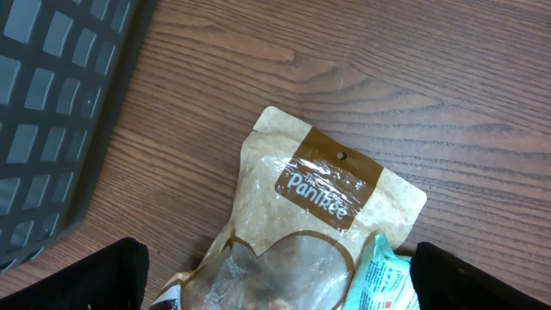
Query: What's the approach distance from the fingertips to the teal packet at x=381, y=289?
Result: Around 7.0 cm to go.
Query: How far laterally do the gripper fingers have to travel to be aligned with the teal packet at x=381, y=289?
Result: That's 7.8 cm right.
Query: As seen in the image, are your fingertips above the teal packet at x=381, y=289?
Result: Yes.
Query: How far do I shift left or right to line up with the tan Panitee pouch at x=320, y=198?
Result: It comes to 3.6 cm right.
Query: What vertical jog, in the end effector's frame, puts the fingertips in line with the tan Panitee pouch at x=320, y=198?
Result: Shift 5.7 cm down.
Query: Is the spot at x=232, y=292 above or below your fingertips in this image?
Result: In the image, the spot at x=232, y=292 is below the fingertips.
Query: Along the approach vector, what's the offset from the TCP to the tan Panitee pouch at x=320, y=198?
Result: 11.4 cm ahead.
